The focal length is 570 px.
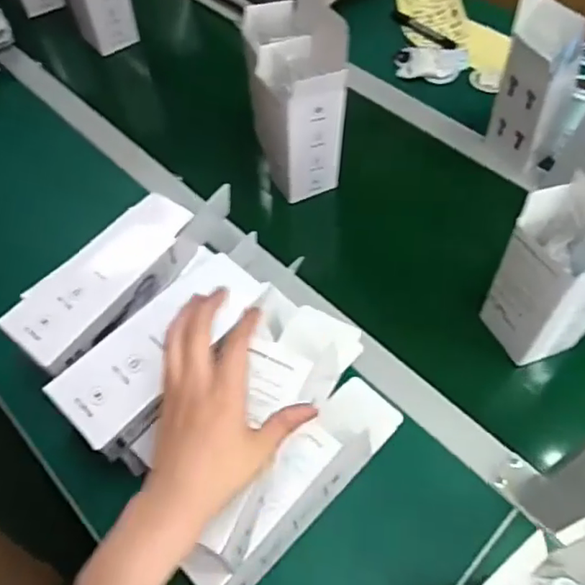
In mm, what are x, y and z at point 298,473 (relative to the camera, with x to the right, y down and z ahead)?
(5, 153, 497)

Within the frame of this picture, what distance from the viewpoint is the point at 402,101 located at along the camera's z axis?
78.5 centimetres

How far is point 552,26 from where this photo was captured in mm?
621

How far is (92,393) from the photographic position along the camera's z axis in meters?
0.472

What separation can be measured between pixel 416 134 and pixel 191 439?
592 mm

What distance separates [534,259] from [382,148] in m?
0.344

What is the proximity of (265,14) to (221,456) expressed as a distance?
21.71 inches

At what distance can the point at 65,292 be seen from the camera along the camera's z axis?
0.531 m

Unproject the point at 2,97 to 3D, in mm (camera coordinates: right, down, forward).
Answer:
(-502, -338, 963)

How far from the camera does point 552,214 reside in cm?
52.4

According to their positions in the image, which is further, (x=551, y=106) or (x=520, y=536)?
(x=551, y=106)

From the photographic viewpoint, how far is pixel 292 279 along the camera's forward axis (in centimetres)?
67.5

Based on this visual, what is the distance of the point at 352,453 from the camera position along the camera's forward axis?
0.542 meters

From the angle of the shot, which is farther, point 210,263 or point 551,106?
point 551,106

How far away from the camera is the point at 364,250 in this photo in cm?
84.4

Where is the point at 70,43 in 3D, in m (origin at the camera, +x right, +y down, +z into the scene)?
(-0.418, -0.467, 1.040)

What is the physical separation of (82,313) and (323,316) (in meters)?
0.239

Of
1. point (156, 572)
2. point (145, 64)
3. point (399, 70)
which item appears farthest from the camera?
point (145, 64)

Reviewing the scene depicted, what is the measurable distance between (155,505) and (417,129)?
2.057ft

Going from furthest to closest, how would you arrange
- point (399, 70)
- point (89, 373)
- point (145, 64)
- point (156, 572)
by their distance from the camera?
point (145, 64)
point (399, 70)
point (89, 373)
point (156, 572)

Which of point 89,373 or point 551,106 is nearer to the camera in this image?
point 89,373

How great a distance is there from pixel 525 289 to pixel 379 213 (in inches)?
12.05

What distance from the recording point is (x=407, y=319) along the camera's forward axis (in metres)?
0.823
